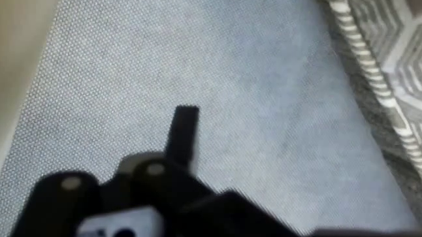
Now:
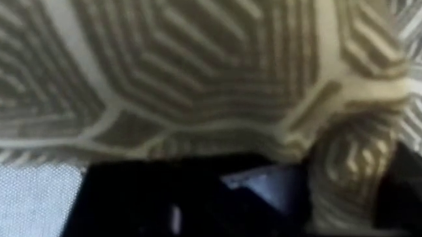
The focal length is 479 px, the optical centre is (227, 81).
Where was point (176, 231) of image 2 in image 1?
on the gripper
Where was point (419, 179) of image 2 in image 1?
on the gripper
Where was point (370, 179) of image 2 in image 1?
on the gripper
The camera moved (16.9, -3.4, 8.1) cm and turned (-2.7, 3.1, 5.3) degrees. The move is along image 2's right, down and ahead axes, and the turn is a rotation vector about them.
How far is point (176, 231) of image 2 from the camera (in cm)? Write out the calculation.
Match in image 1: it moves with the camera, so can't triangulate
Estimated depth ≈ 9.6 cm
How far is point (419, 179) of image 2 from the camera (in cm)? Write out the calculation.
Match in image 1: it moves with the camera, so can't triangulate
Estimated depth ≈ 10.5 cm
